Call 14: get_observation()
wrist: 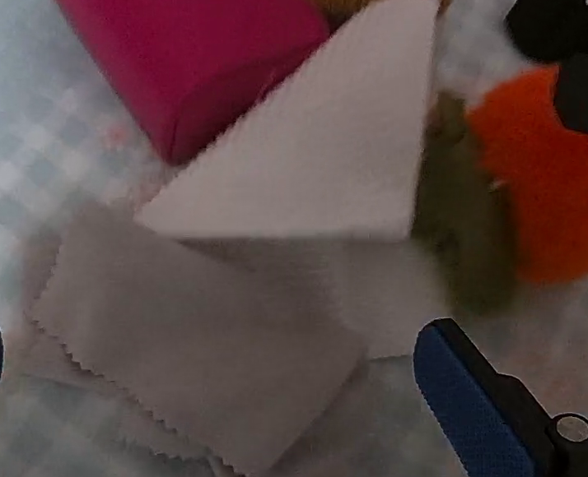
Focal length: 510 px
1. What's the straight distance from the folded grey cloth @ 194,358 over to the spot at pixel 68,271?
About 0.045 metres.
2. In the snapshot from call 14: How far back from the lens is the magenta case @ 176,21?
About 0.136 metres.
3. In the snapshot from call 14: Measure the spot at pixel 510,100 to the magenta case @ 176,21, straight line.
About 0.109 metres.
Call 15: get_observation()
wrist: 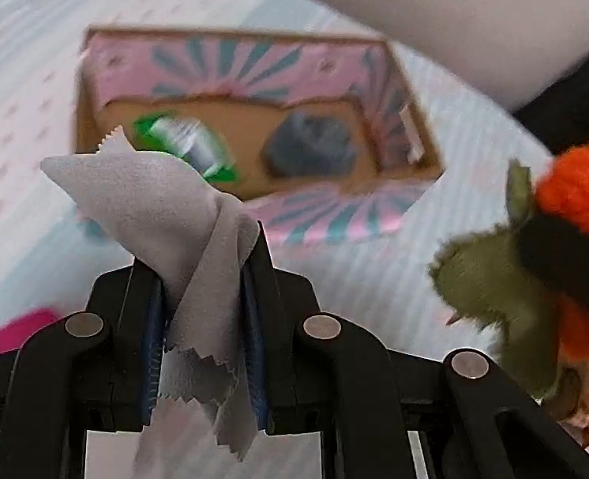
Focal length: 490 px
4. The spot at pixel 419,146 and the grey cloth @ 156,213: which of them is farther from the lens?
The spot at pixel 419,146.
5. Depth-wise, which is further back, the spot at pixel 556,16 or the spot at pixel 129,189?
The spot at pixel 556,16.
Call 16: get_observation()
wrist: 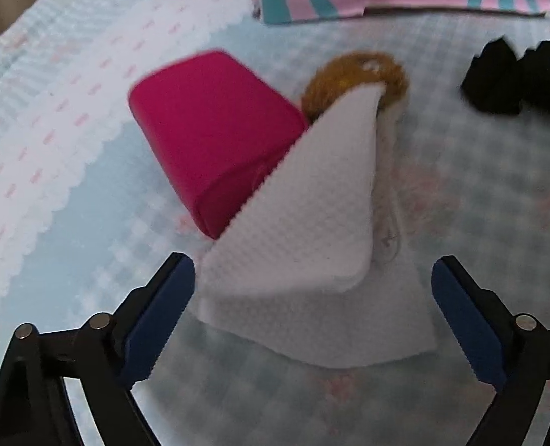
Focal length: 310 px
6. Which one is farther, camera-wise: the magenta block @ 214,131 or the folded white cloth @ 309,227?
The magenta block.
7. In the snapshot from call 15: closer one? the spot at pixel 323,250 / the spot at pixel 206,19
The spot at pixel 323,250.
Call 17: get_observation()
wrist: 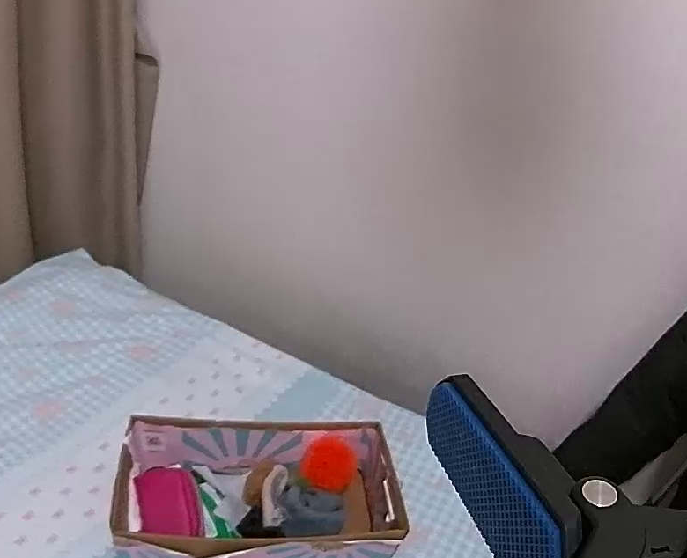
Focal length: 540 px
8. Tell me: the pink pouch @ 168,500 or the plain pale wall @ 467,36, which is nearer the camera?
The pink pouch.
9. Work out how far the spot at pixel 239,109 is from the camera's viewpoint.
About 0.926 metres.
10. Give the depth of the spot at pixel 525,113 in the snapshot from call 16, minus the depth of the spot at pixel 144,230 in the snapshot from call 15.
0.037 metres.
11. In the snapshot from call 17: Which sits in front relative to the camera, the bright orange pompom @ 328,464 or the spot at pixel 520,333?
The bright orange pompom @ 328,464.
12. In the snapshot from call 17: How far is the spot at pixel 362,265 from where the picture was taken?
About 0.947 metres.
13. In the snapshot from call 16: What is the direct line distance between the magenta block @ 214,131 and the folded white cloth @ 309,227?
About 0.065 metres.
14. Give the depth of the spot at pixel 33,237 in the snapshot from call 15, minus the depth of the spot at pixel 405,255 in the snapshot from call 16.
0.271 metres.
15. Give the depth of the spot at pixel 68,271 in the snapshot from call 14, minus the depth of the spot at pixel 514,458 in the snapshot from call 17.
0.048 metres.
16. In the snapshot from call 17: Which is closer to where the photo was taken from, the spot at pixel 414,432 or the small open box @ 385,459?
The small open box @ 385,459.
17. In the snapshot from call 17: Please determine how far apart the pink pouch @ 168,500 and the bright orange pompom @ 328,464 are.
About 0.192 metres.
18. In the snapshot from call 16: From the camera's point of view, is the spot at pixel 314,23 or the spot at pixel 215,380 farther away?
The spot at pixel 314,23.
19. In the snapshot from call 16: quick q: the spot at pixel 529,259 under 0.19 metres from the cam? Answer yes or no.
Yes.
